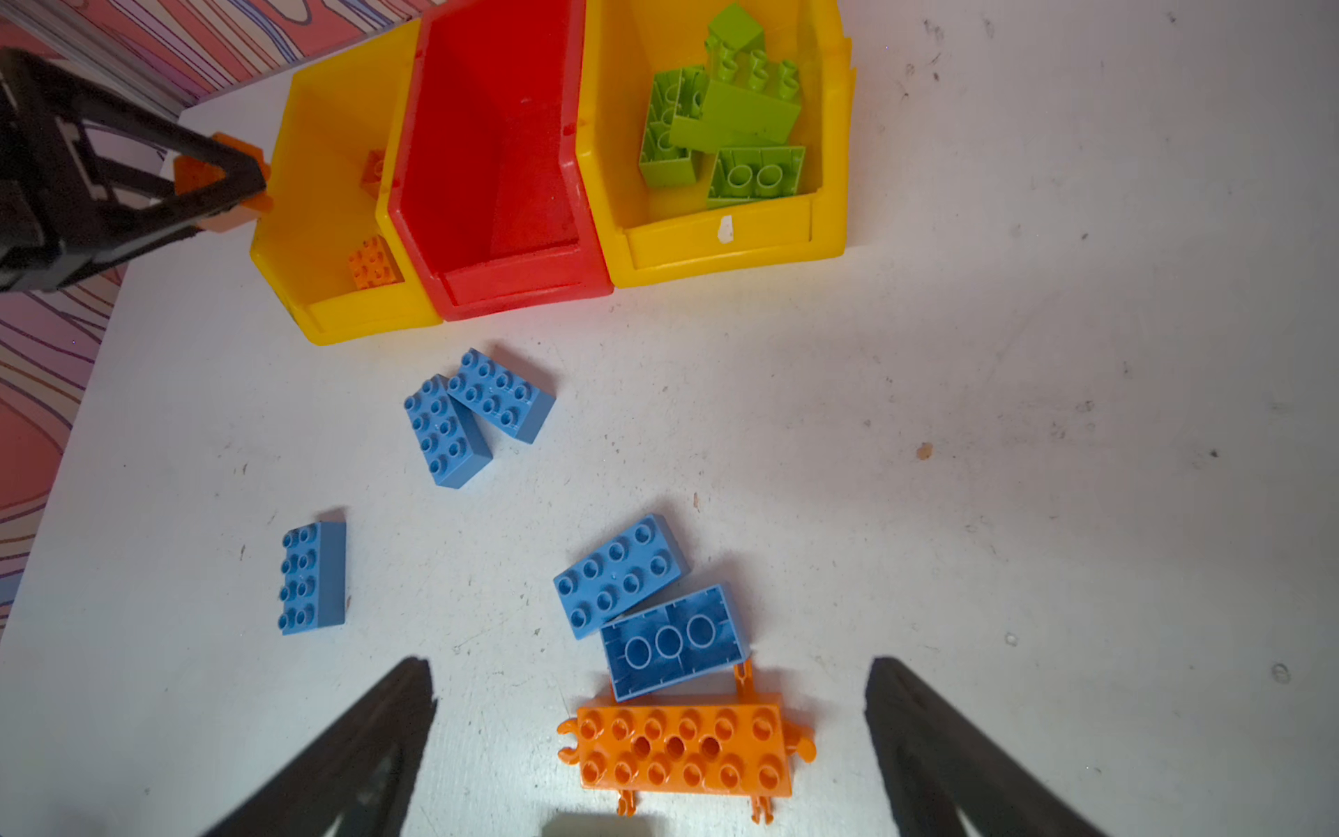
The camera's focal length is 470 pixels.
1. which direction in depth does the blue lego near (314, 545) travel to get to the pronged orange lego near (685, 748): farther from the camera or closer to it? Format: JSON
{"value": "closer"}
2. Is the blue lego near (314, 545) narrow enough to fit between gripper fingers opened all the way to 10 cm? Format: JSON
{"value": true}
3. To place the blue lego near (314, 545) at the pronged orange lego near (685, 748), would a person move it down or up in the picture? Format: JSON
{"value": "down"}
